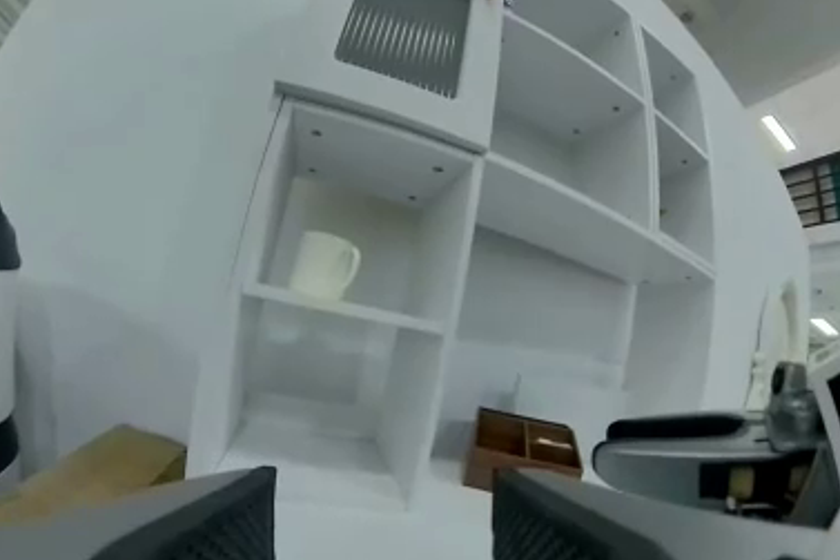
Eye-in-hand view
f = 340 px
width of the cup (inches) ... 3.2
